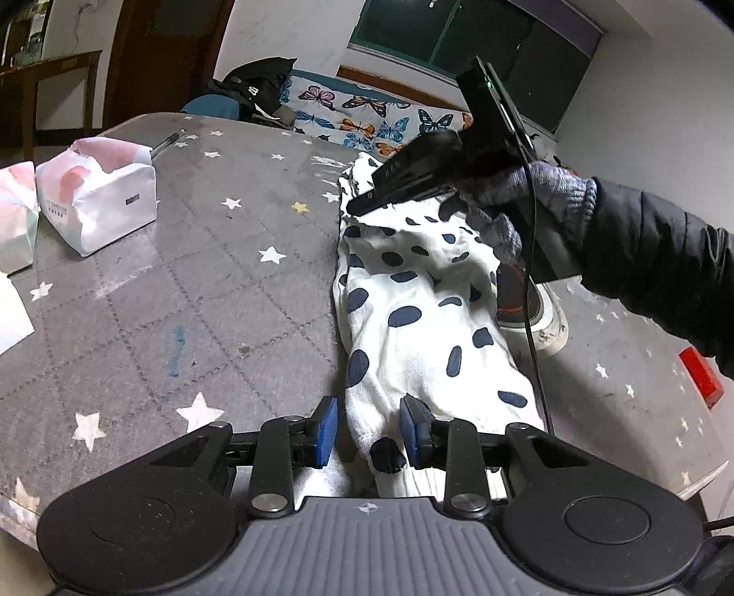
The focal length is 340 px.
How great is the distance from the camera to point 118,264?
21.1 centimetres

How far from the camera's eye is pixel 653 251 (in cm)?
18.5

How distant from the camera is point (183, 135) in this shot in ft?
1.43

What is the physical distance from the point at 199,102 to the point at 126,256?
1.34 metres

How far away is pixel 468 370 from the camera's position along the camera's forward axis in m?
0.20

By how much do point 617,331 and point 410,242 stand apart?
383mm

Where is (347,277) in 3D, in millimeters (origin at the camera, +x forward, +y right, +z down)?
(262, -18, -34)

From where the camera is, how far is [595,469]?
0.201ft

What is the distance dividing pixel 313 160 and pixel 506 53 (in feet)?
9.48

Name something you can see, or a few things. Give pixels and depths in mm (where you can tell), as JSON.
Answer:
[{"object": "round heater ring", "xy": [532, 307]}, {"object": "grey star-patterned table", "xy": [207, 275], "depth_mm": 237}]

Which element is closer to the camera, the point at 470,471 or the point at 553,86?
the point at 470,471

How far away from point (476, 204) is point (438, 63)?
9.360 feet

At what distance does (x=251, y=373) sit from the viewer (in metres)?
0.19

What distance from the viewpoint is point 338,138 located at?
1.62 meters

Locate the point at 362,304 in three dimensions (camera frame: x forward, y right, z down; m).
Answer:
(0.223, -0.005, -0.011)

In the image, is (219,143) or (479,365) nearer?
(479,365)

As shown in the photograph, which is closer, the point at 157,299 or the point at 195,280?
the point at 157,299

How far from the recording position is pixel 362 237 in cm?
33.1
